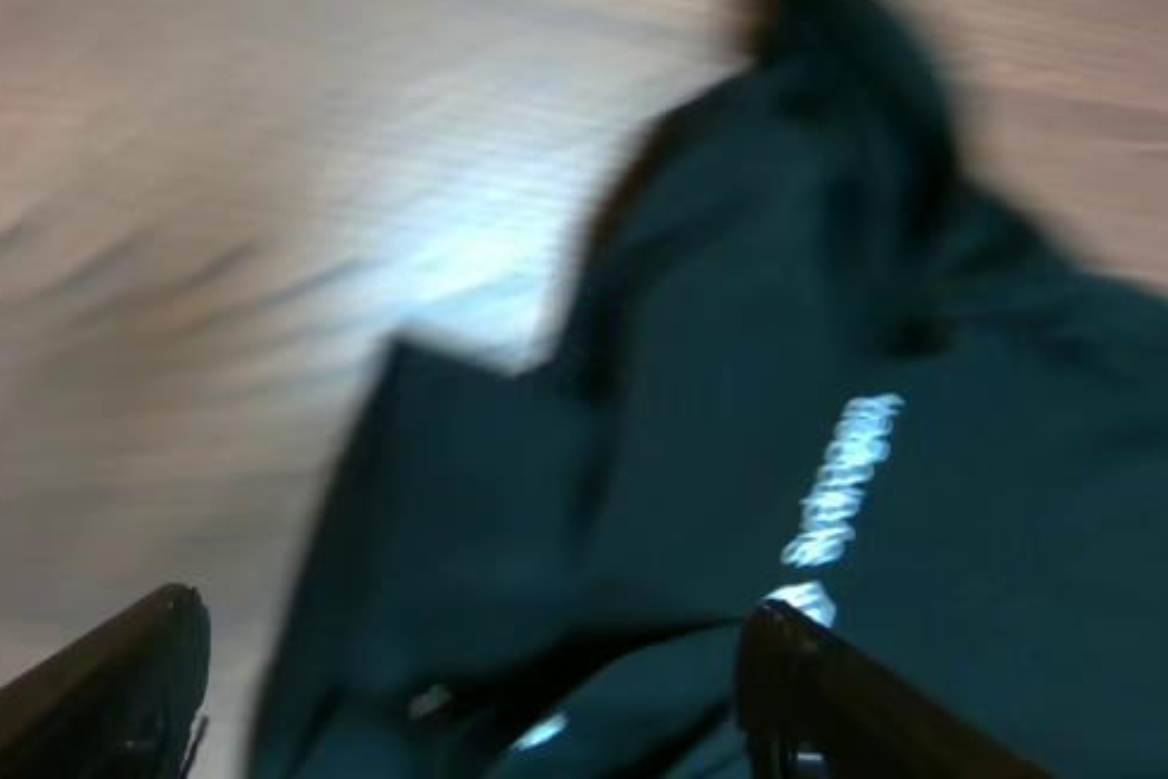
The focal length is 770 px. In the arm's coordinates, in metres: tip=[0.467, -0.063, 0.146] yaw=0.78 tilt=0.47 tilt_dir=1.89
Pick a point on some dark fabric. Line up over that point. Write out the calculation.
Dark fabric: pixel (858, 410)
Where the gripper would land: (372, 444)
Offset right in the picture ≈ 0.172 m
Offset up in the picture ≈ 0.008 m
Picture right, in the arm's axes = (cos(yaw), sin(yaw)) = (cos(0.78), sin(0.78)) = (0.711, 0.703)
Picture up, in the arm's axes = (-sin(yaw), cos(yaw)) = (-0.703, 0.711)
Move = offset right × picture right + offset up × picture up = 0.172 × (0.711, 0.703) + 0.008 × (-0.703, 0.711) = (0.117, 0.127) m
Target = tip + move = (0.467, -0.063) + (0.117, 0.127) = (0.584, 0.064) m
Length of the move = √(0.117² + 0.127²) = 0.173 m
Lined up before the move (within 0.02 m)? 0.173 ≥ 0.02, so no
